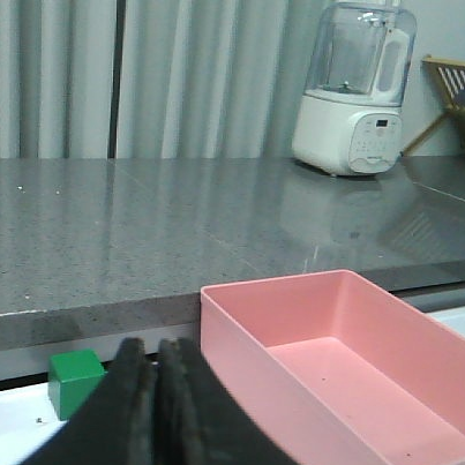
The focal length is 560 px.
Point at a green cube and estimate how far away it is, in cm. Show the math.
Location: (77, 379)
Opposite edges: (51, 399), (91, 350)
Size in pixels = √((91 − 51)² + (399 − 350)²) = 63 px
Physical size ≈ 6.4 cm
Distance from the camera = focal length × physical size / size in pixels = 560 × 6.4 / 63 = 56.9 cm
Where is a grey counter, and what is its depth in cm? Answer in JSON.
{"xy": [27, 242], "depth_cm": 75.7}
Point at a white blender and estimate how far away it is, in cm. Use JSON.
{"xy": [357, 87], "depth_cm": 128.6}
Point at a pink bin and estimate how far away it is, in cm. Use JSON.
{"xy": [349, 382], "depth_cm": 69.5}
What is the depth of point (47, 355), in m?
0.624
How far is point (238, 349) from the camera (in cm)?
60.0
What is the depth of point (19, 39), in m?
1.106
